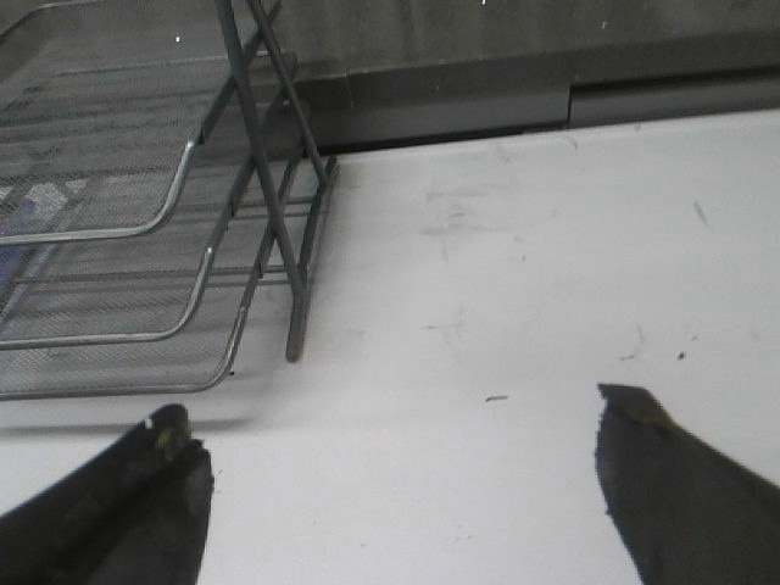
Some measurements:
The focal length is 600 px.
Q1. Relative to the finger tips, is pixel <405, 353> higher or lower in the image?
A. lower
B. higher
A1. B. higher

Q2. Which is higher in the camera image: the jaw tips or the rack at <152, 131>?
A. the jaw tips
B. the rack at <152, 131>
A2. B. the rack at <152, 131>

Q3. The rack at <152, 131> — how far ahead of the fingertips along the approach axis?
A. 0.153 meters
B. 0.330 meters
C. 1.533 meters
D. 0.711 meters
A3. B. 0.330 meters

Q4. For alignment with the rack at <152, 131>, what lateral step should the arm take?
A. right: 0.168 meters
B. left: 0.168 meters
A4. B. left: 0.168 meters

